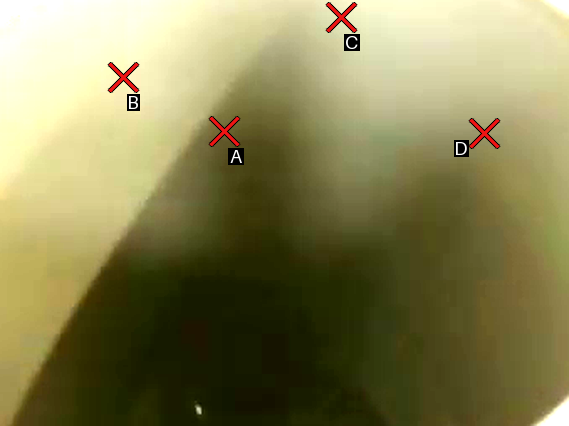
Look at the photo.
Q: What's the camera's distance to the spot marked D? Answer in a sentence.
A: I'd estimate 93 millimetres.
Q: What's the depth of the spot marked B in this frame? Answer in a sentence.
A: That's 99 millimetres.
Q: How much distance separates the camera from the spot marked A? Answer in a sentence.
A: It's roughly 111 millimetres from the lens.
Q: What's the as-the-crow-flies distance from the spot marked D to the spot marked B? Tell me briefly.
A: Close to 60 millimetres.
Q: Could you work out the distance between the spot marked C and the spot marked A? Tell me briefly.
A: Around 30 millimetres.
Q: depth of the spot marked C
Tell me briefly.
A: Depth: 97 millimetres.
